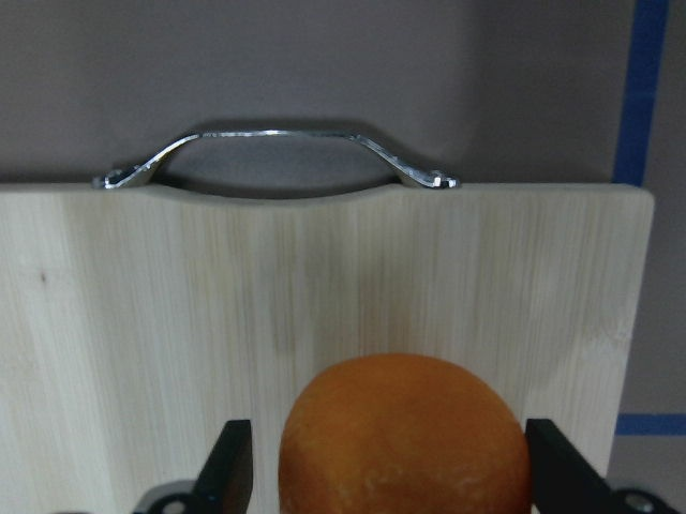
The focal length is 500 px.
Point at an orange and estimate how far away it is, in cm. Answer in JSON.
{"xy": [391, 433], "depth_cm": 11.8}
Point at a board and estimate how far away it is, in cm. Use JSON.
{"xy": [167, 313], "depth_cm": 16.8}
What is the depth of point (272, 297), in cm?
16.5
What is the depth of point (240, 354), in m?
0.17
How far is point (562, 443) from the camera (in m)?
0.13
